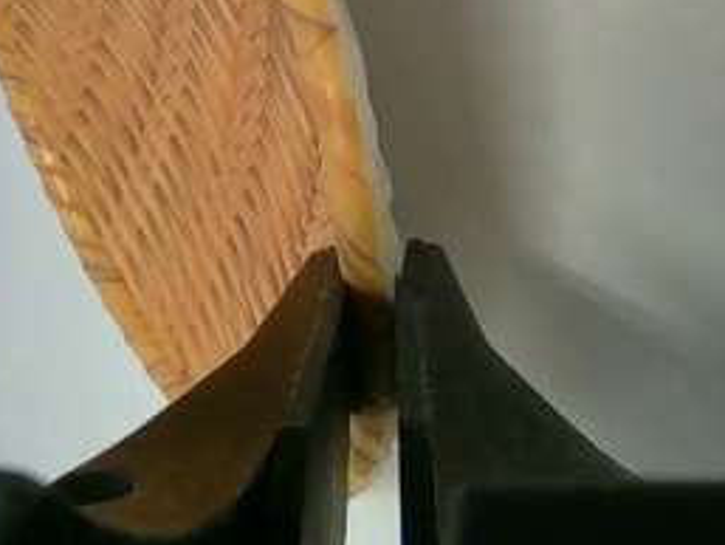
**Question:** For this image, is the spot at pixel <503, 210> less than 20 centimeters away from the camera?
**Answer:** yes

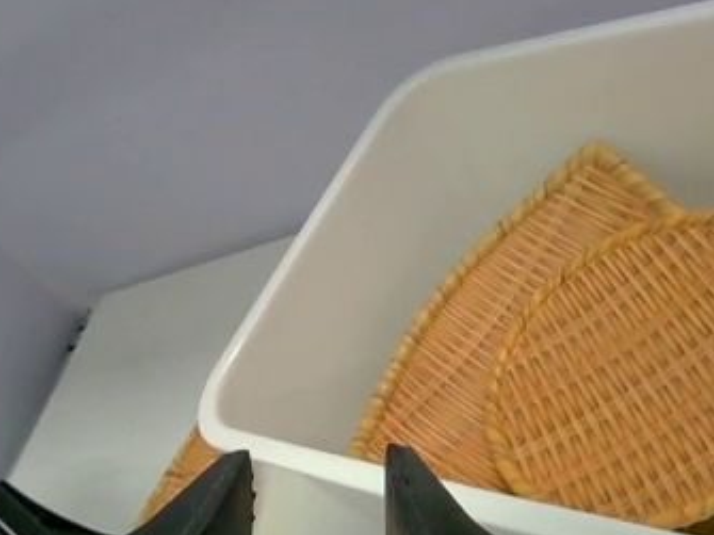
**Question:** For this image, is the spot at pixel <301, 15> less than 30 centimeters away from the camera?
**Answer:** no

